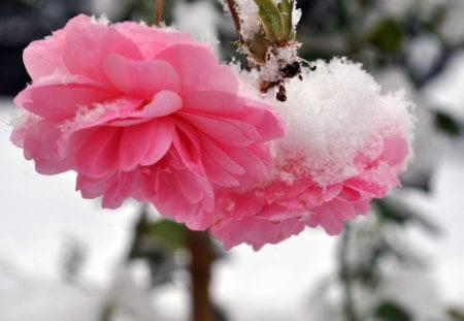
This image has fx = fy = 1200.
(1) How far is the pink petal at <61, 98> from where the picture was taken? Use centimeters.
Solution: It's 32.5 cm away.
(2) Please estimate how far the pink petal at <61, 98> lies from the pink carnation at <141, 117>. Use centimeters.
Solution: I get 2.3 cm.
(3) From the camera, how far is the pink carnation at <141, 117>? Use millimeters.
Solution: About 321 mm.
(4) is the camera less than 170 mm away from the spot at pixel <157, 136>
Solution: No.
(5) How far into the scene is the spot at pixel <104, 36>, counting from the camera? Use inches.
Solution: Close to 12.6 in.
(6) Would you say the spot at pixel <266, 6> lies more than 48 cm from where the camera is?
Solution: No.
